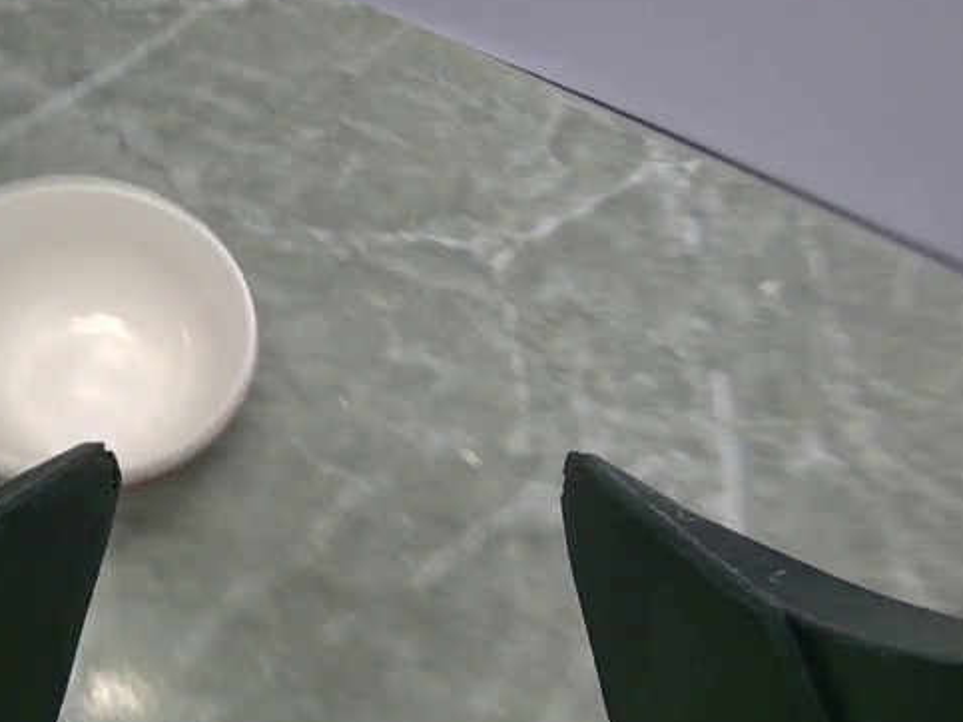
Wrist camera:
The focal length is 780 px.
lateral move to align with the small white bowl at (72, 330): Left 11.4 centimeters
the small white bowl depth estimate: 31.0 centimeters
